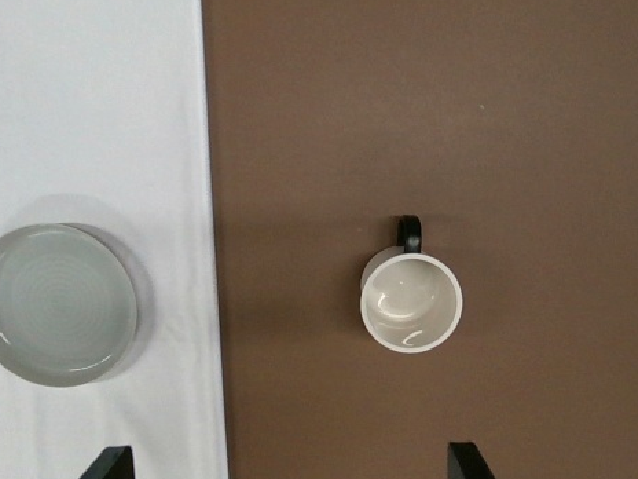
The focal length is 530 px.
Question: How far does the camera sit from pixel (323, 368), in millimetres?
Answer: Approximately 593 mm.

Question: Between pixel (263, 76) and pixel (113, 153), how far is it, in millimetres?
Answer: About 179 mm apart.

Question: quick q: pixel (211, 281) under 1000 mm from the cam? True or false?
Answer: True.

Question: camera to pixel (113, 153) distance pls
(Unit: millimetres)
Answer: The depth is 571 mm.

Question: Need depth of pixel (245, 37) from the camera. (Unit: millimetres)
Answer: Approximately 549 mm.

Question: Report the depth value at pixel (263, 76). (Unit: millimetres)
Answer: Estimated at 554 mm.

Question: How far apart, point to point, are pixel (245, 37) and pixel (211, 281), in millimetres?
Answer: About 257 mm apart.

